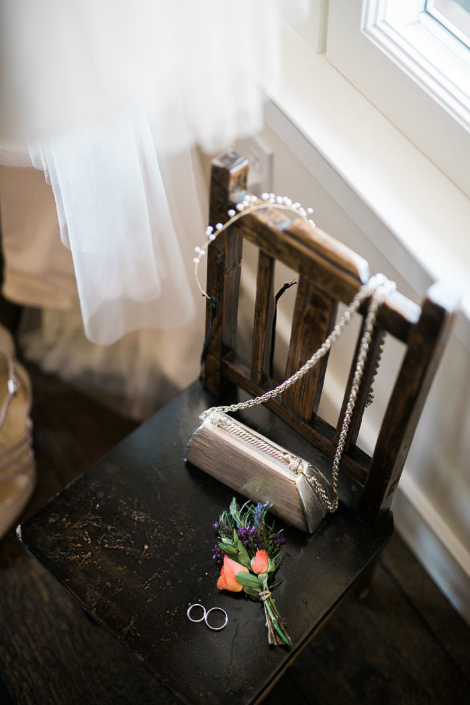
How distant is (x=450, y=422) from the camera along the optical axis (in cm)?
85

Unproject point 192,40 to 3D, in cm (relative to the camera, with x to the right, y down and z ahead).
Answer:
(-6, -41, 79)

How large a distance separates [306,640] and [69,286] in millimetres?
882

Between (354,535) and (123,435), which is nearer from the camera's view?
(354,535)

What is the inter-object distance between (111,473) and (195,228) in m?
0.45

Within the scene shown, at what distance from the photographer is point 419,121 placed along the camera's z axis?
0.80m

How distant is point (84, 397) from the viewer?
1458 mm

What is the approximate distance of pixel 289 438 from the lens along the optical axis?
0.88 metres

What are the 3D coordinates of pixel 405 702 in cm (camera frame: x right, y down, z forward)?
(29, 60, 104)

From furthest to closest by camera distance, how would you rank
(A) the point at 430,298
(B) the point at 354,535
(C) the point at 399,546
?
(C) the point at 399,546 → (B) the point at 354,535 → (A) the point at 430,298

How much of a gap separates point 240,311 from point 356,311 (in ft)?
2.36

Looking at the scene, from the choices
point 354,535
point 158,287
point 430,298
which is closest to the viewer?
point 430,298

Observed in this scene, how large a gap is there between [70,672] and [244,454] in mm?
632

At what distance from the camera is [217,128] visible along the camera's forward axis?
3.04 feet

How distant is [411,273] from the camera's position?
2.42 feet

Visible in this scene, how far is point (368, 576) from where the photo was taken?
39.4 inches

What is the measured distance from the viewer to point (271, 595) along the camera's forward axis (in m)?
0.74

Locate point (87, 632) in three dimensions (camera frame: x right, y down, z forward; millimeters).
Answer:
(-277, 525, 1131)

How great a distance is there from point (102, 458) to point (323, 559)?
343mm

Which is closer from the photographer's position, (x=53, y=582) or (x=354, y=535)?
(x=354, y=535)

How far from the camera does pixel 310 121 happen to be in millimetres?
854

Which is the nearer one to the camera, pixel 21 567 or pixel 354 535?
pixel 354 535

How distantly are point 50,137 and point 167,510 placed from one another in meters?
0.51
